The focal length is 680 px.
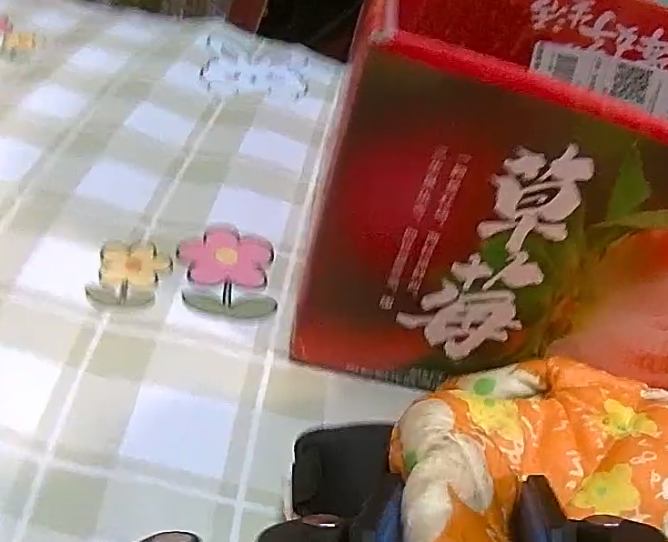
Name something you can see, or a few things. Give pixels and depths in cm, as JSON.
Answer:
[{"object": "orange floral cloth", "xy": [654, 461], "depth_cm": 15.7}]

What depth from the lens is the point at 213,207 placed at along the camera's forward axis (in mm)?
315

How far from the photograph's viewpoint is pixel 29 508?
7.31 inches

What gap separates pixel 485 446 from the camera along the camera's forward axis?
143 mm

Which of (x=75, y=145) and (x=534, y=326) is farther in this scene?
(x=75, y=145)

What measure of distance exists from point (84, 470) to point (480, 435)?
0.13 meters

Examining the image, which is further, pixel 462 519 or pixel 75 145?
pixel 75 145

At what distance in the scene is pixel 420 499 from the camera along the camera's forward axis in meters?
0.13

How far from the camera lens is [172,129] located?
0.36m

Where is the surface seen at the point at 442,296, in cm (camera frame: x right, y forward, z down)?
(3.6, 22.5, 0.9)

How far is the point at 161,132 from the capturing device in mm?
356

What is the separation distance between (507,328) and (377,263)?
0.05 metres

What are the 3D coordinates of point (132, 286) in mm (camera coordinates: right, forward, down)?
(-81, 266, 5)

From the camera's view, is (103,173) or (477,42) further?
(477,42)

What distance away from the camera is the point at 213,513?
0.20 meters

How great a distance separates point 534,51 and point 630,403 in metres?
0.27

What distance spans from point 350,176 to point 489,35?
0.23m

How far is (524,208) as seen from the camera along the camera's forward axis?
200 millimetres
